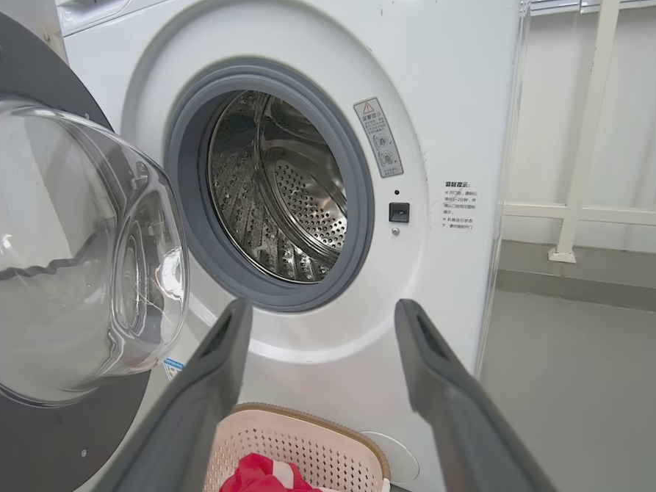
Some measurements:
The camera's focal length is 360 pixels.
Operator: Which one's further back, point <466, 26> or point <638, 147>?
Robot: point <638, 147>
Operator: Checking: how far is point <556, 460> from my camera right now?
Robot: 601 millimetres
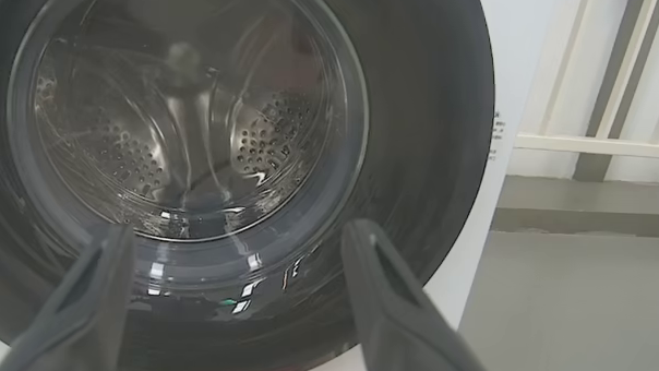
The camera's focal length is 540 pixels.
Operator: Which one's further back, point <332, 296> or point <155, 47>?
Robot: point <332, 296>
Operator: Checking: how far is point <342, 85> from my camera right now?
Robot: 465 millimetres
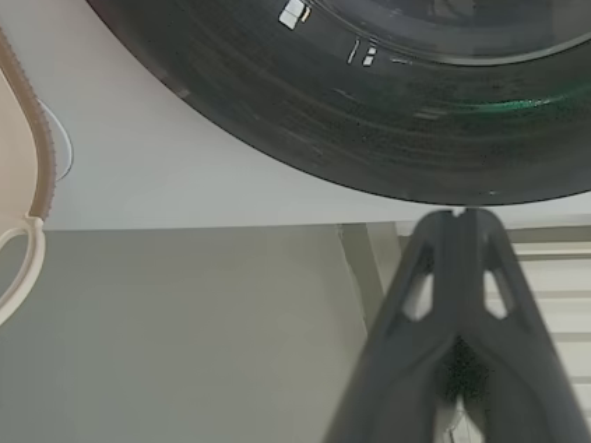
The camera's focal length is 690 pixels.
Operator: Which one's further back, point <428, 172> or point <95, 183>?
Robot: point <95, 183>
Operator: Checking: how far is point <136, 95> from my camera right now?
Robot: 508 millimetres
